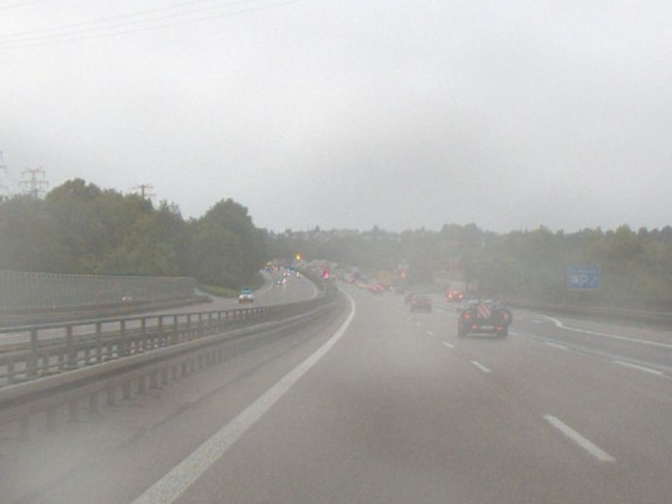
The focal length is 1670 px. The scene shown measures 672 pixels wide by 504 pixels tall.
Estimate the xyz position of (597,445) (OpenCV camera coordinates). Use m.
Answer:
(2.75, 1.94, 17.48)

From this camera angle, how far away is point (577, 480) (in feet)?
45.7

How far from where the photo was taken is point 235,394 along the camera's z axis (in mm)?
25726

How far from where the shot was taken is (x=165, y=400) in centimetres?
2300

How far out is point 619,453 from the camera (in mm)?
16588

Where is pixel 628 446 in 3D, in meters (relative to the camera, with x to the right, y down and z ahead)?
(3.03, 1.92, 17.15)

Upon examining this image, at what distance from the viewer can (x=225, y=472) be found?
14.7 meters

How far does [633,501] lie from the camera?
495 inches

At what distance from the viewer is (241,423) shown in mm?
20199

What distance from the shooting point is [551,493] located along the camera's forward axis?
43.1 ft

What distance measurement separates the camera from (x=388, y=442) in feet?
58.1
